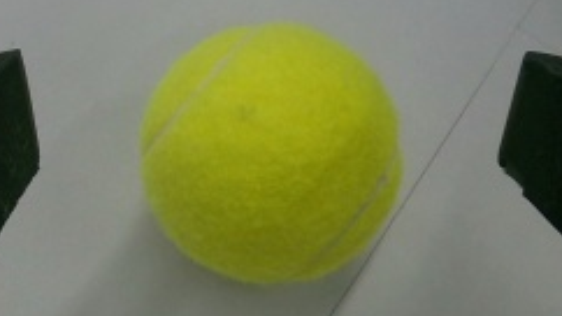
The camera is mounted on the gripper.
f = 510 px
I'm curious how wide the tennis ball at 272,154 is. In inches, please.
Answer:
about 2.3 inches
